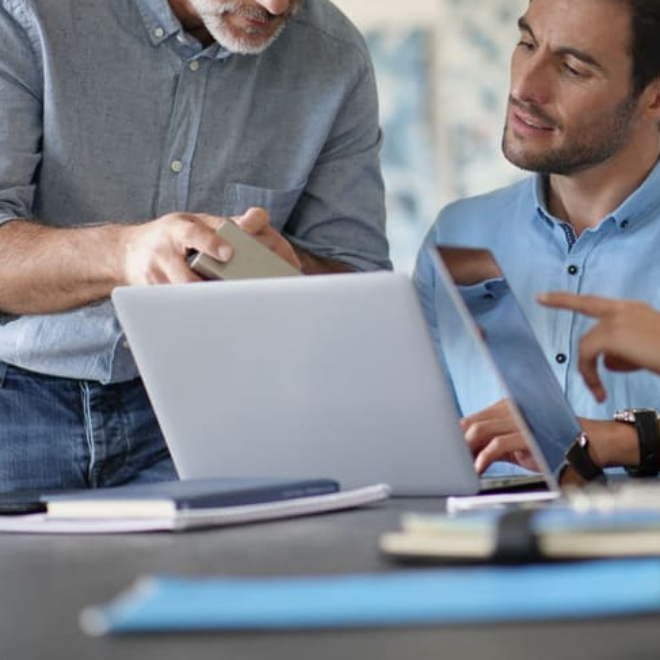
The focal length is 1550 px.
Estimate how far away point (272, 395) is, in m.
1.526
